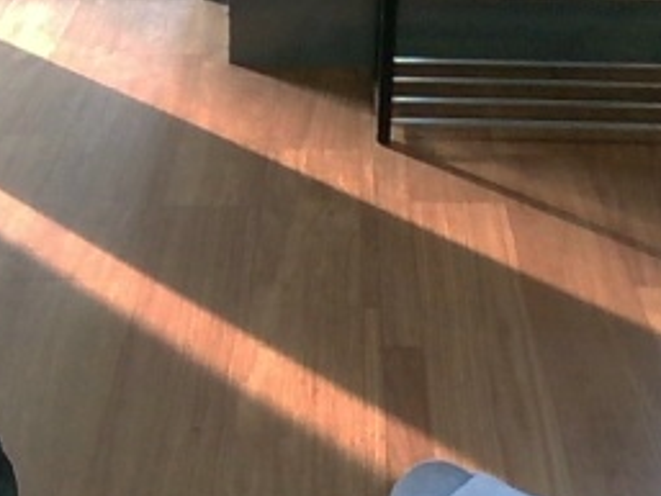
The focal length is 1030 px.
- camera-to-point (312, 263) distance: 39 inches
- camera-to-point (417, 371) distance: 34 inches
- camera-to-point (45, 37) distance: 59 inches
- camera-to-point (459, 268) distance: 39 inches
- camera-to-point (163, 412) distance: 32 inches
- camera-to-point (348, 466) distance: 31 inches
